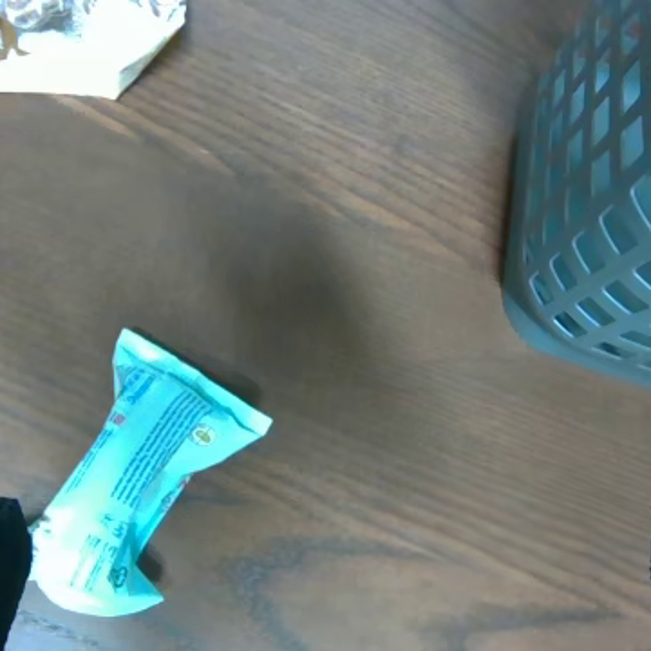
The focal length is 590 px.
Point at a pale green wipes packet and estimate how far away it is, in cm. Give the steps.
Location: (179, 424)
Edges: (56, 603), (199, 373)
Apparent size = sqrt((199 - 56)^2 + (603 - 373)^2) = 271 px
True size: about 11.3 cm
Distance from the camera = focal length * true size / apparent size = 590 * 11.3 / 271 = 24.6 cm
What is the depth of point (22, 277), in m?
0.305
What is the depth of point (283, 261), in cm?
34.7
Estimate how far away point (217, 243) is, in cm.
34.1
